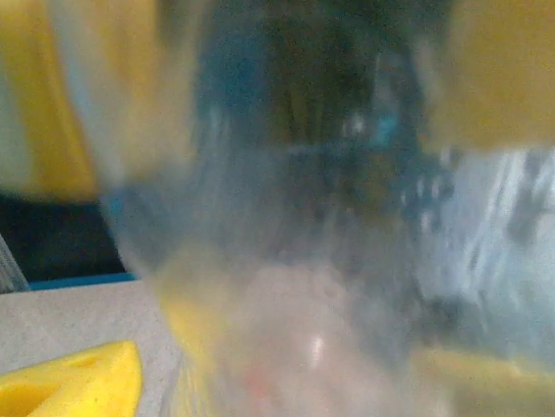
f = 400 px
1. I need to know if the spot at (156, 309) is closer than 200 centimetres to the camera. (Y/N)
Y.
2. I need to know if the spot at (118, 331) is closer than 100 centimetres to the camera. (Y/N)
Y.
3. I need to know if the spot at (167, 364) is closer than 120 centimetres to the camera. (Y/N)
Y.
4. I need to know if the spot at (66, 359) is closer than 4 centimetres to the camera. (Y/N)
N.
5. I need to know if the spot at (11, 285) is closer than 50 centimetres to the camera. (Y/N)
N.
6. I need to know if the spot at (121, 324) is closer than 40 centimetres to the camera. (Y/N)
N.
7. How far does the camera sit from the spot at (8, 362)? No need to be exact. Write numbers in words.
Sixty-two centimetres.
